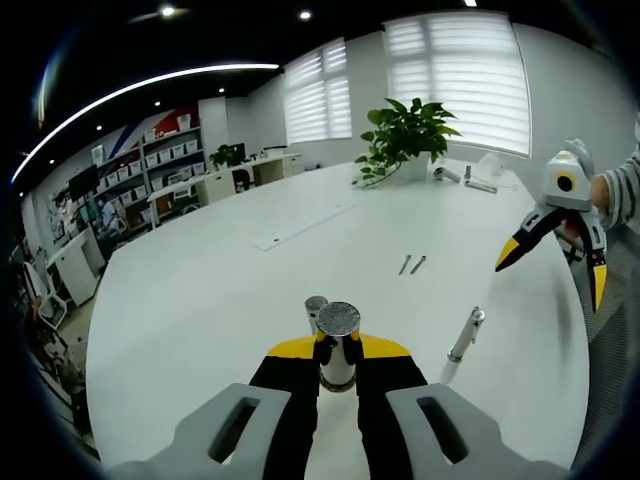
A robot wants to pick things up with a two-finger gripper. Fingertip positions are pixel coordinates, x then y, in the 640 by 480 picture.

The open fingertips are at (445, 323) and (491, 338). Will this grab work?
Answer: Yes

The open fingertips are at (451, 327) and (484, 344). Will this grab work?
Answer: Yes

